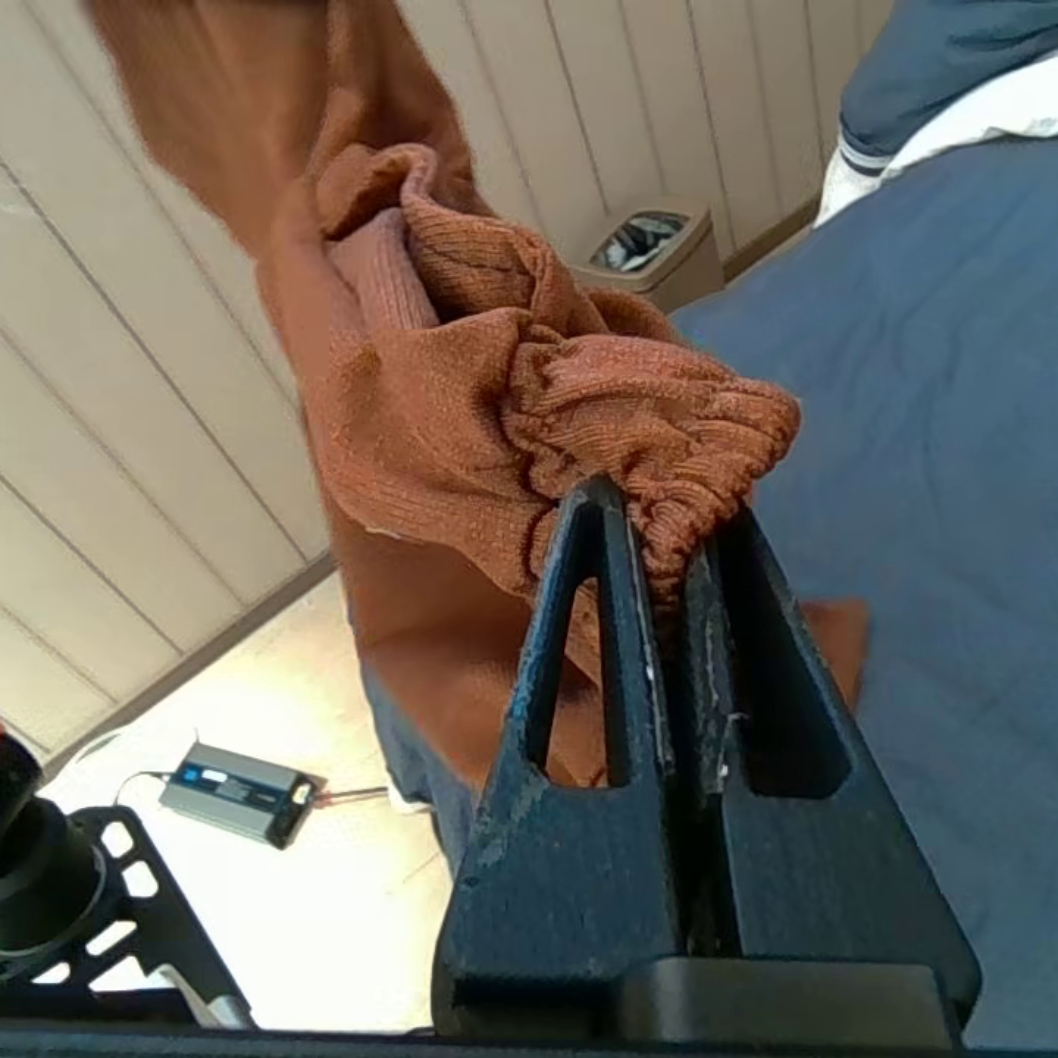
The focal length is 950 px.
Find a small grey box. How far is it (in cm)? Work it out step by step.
Position in the image: (237, 792)
Opposite edges: (223, 829), (248, 757)
Size in the image = √((248 - 223)² + (829 - 757)²) = 76 px
Real size ≈ 10.9 cm
Depth = focal length · real size / size in the image = 950 · 10.9 / 76 = 136.2 cm
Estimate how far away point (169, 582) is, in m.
1.471
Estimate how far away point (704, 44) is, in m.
1.273
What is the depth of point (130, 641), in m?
1.481
